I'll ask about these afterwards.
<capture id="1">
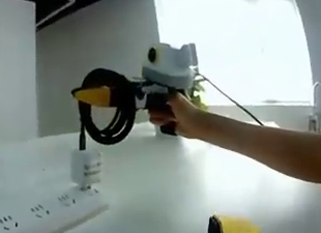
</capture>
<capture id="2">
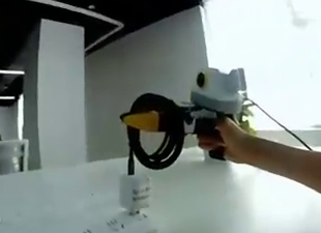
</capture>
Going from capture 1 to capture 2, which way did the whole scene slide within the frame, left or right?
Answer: right
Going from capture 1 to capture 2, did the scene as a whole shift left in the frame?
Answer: no
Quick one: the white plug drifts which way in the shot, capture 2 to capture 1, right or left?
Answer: left
